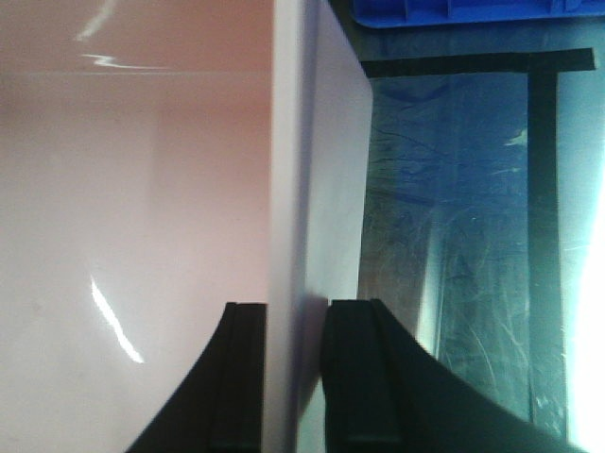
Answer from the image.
Tell me the distance from the viewpoint to pixel (x=94, y=77). In centimeters, please. Return JSON.
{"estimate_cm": 20.4}
How far do you reckon pixel (x=94, y=77) is from pixel (x=378, y=351) in centimeters? Return JSON.
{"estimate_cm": 17.6}
Tell me which of pixel (x=586, y=80) and pixel (x=24, y=228) sits nearer to the lens. Return JSON.
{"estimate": "pixel (x=24, y=228)"}
So which is further, pixel (x=391, y=156) or pixel (x=378, y=351)? Return JSON.
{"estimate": "pixel (x=391, y=156)"}
Guess how far pixel (x=216, y=265) is from the lens. In centimeters, please. Return JSON.
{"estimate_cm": 19.6}
Is the gap between the camera and pixel (x=575, y=212) smaller than 50 cm? Return JSON.
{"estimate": true}
What distance is there between pixel (x=391, y=156) and pixel (x=24, y=228) in centimeters? Return JSON.
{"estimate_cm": 21.8}
